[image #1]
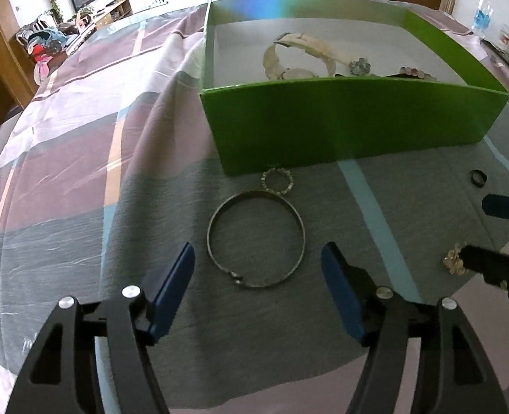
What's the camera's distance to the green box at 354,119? 12.9 cm.
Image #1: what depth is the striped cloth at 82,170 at 18.3 cm.
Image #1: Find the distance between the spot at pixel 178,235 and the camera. 14.7 cm.
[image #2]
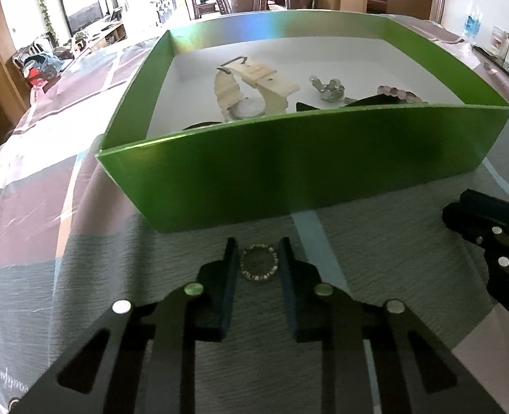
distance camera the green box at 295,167 10.7 cm.
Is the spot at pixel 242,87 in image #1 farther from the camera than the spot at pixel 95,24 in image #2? No.
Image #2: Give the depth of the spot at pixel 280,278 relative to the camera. 12.6 cm.
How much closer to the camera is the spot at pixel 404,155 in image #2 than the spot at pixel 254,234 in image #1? 3.5 cm.
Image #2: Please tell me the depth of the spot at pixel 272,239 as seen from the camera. 13.8 cm.
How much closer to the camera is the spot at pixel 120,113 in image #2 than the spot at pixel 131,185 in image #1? 4.9 cm.
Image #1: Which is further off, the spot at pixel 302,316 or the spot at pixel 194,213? The spot at pixel 194,213.
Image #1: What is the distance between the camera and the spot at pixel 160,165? 17.0 cm.
